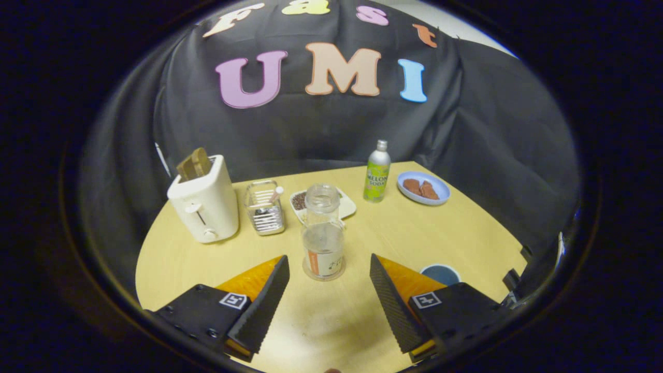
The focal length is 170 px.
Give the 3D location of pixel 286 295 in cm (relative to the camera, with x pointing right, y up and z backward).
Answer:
(-8.5, -20.3, -23.3)

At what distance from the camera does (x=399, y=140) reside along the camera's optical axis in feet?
2.639

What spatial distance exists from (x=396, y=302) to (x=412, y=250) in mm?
298

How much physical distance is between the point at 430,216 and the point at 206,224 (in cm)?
55.5

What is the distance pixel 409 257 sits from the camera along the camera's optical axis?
0.308 m

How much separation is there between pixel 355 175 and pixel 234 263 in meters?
0.511

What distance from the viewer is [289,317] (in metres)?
0.193

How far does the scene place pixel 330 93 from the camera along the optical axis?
592 millimetres

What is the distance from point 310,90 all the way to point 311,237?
65.0 cm

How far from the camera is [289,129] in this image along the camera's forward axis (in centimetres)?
63.7

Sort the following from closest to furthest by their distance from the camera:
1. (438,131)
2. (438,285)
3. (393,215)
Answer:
(438,285)
(393,215)
(438,131)

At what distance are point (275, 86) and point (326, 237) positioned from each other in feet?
2.177

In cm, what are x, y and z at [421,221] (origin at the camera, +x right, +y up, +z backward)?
(23.2, -8.8, -41.2)

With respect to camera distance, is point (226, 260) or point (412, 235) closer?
point (226, 260)

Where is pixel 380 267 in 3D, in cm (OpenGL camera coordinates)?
(3.4, -6.5, -11.6)

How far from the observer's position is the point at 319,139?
2.288 feet

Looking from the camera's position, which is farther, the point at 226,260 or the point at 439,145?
the point at 439,145

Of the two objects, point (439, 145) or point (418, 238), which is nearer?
point (418, 238)

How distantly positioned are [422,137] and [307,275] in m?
0.967

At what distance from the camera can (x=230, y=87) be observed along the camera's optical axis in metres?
0.443

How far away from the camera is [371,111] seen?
68.4cm

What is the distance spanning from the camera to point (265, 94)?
0.519 meters

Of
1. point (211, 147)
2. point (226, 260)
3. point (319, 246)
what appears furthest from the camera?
point (211, 147)
